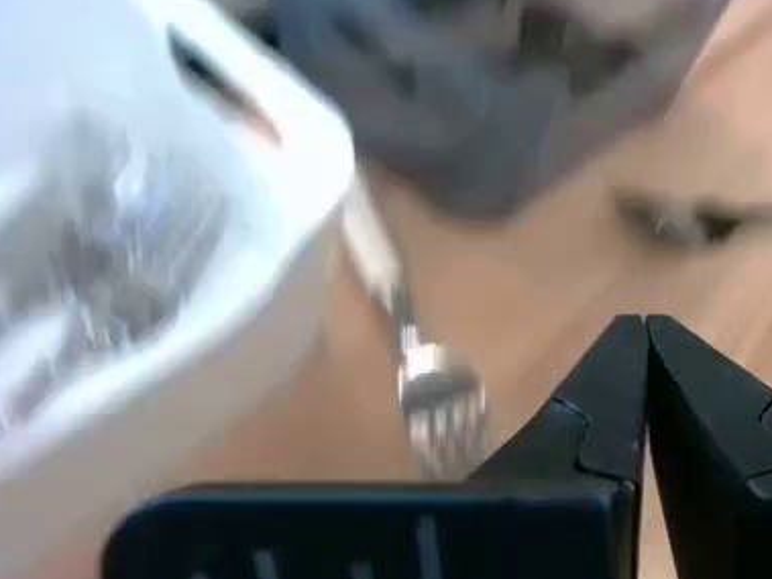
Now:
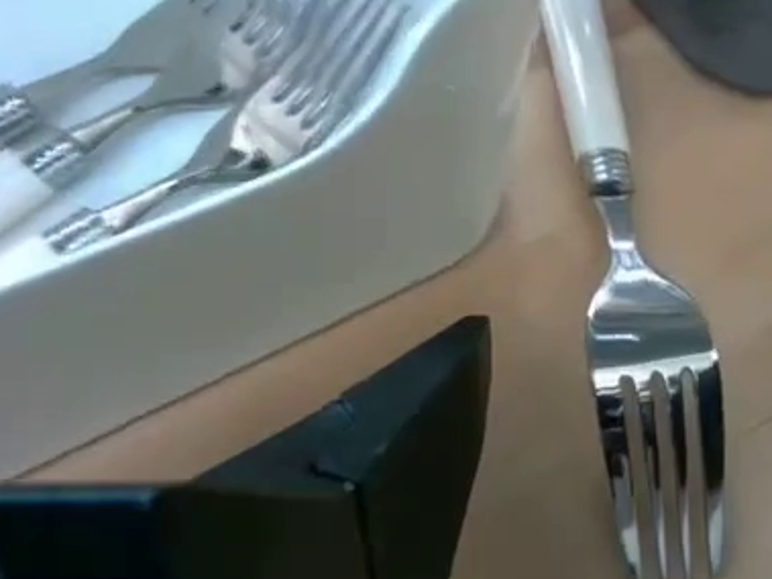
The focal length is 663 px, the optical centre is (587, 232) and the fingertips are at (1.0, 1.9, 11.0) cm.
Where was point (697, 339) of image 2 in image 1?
[467, 384]
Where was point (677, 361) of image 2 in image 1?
[459, 399]
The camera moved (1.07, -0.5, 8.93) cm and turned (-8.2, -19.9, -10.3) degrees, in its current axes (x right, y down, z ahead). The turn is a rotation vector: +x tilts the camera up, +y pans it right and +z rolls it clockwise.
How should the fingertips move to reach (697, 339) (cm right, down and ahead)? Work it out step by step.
In image 1: (467, 384)
Lens distortion: small
With the camera's turn undone = (467, 384) rotated by (8.2, 19.9, 10.3) degrees = (683, 283)
Parallax in y = 283 − 339 = -56 px
Pixels from centre = 283 − 232 = 51 px
Depth = (focal length × move down − pixels from centre × move ahead) / parallax = (663 × (-0.5) − 51 × 8.93) / (-56) = (-331.5 − 455.43) / (-56) = -786.93 / (-56) = 14.1 cm
Right of the camera = (x − centre x) × depth / focal length = (697 − 587) × 14.1 / 663 = 2.3 cm
Down from the camera = (y − centre y) × depth / focal length = (339 − 232) × 14.1 / 663 = 2.3 cm
Offset = (right, down, depth) − fingertips = (2.3, 2.3, 14.1) − (1.0, 1.9, 11.0) = (1.3, 0.4, 3.1) cm
Between the fingers? no
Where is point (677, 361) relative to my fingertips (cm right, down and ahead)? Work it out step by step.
In image 1: (459, 399)
Lens distortion: small
With the camera's turn undone = (459, 399) rotated by (8.2, 19.9, 10.3) degrees = (673, 295)
Parallax in y = 295 − 361 = -66 px
Pixels from centre = 295 − 232 = 63 px
Depth = (focal length × move down − pixels from centre × move ahead) / parallax = (663 × (-0.5) − 63 × 8.93) / (-66) = (-331.5 − 562.59) / (-66) = -894.09 / (-66) = 13.5 cm
Right of the camera = (x − centre x) × depth / focal length = (677 − 587) × 13.5 / 663 = 1.8 cm
Down from the camera = (y − centre y) × depth / focal length = (361 − 232) × 13.5 / 663 = 2.6 cm
Offset = (right, down, depth) − fingertips = (1.8, 2.6, 13.5) − (1.0, 1.9, 11.0) = (0.8, 0.7, 2.5) cm
Between the fingers? no
